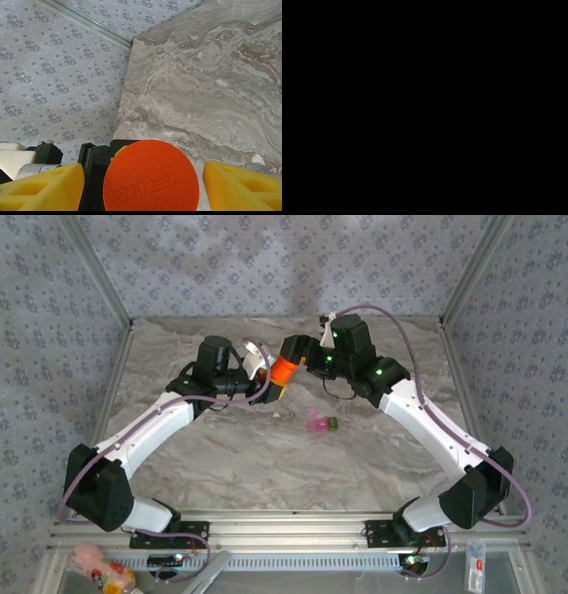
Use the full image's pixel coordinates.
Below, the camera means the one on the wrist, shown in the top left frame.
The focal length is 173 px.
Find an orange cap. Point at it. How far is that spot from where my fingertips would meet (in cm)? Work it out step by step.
Where the fingertips would meet: pixel (143, 170), depth ≈ 9.3 cm
Orange cap: pixel (150, 176), depth ≈ 9.5 cm
Ahead = object depth − fingertip depth = 9.5 − 9.3 = 0.2 cm
Right of the fingertips ≈ 0.4 cm
Down from the fingertips ≈ 0.4 cm
Distance = √(ahead² + right² + down²) = √(0.2² + 0.4² + 0.4²) = 0.6 cm
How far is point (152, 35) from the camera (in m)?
0.674
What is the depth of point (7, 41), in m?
0.555
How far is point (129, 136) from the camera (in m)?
0.634
